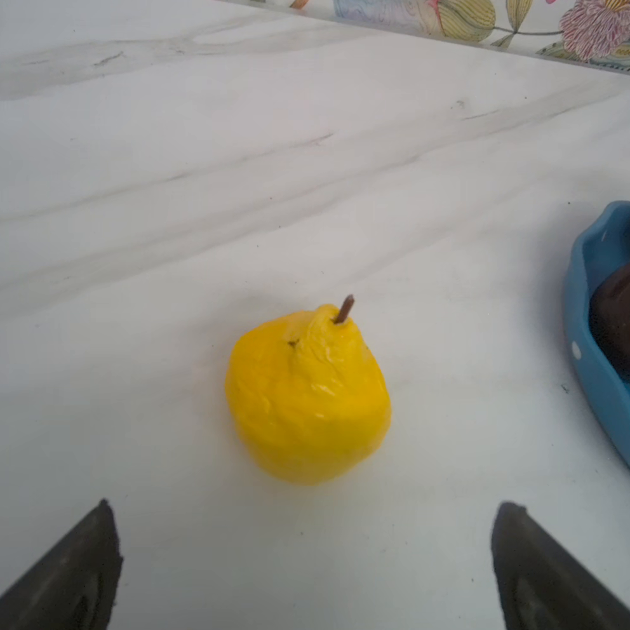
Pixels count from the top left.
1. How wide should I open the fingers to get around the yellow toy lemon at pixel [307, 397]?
4.7 centimetres
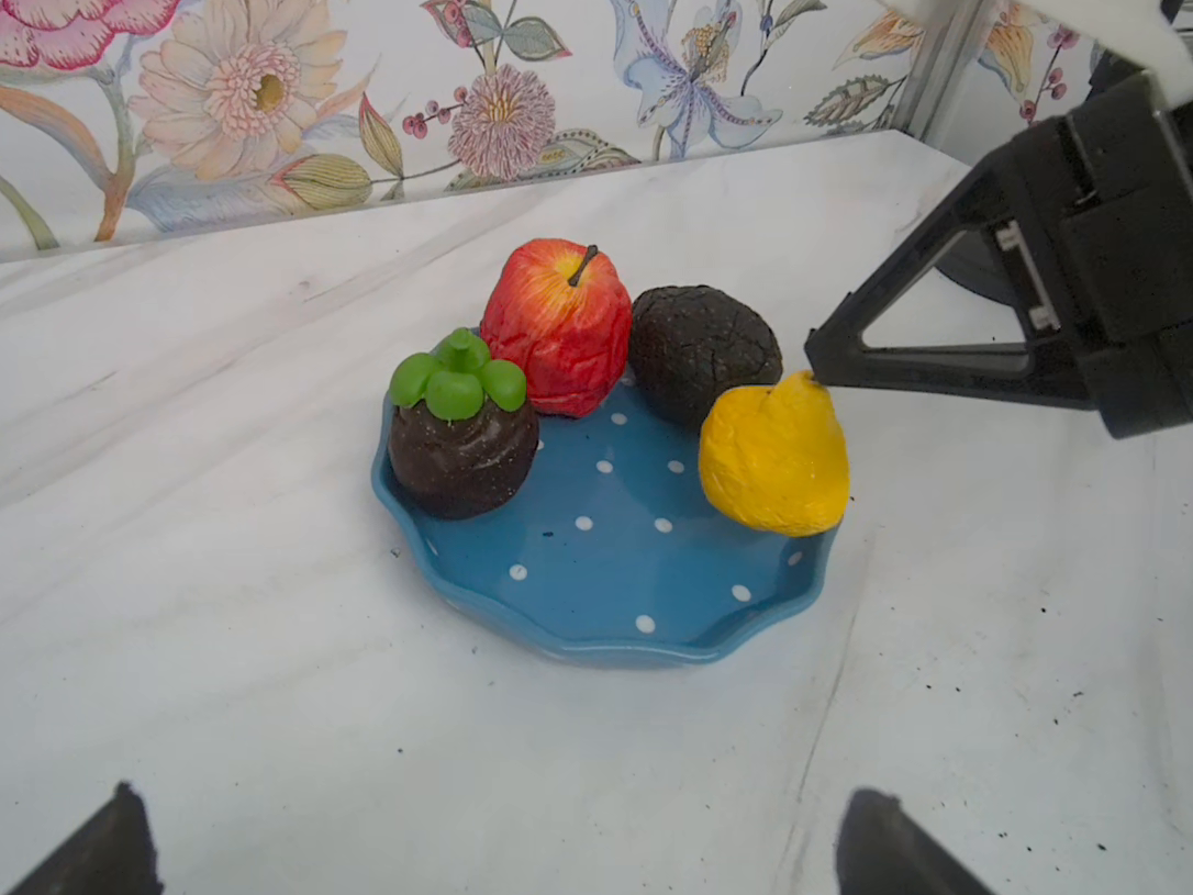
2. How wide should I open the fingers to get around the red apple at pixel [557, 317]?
6.2 centimetres
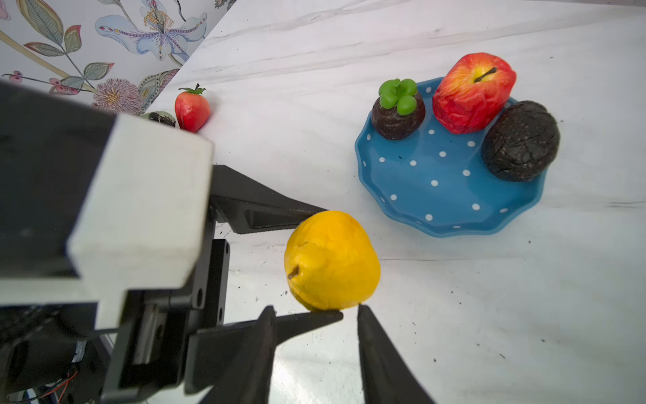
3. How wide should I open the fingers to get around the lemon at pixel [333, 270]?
4.6 centimetres
